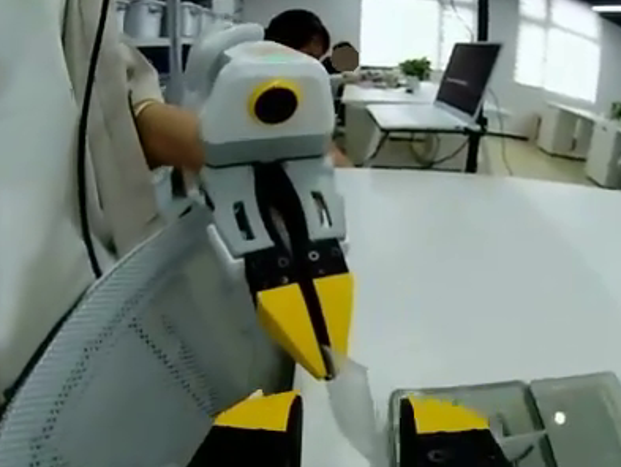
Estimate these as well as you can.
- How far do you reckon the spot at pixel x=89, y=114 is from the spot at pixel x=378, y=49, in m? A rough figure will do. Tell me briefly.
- About 4.63 m.
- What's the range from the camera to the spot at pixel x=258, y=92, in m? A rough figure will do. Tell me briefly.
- Somewhere near 0.15 m.
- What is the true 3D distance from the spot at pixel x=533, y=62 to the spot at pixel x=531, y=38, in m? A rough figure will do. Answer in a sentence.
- It comes to 0.37 m.
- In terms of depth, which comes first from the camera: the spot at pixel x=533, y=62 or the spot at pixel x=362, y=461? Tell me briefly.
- The spot at pixel x=362, y=461, it seems.
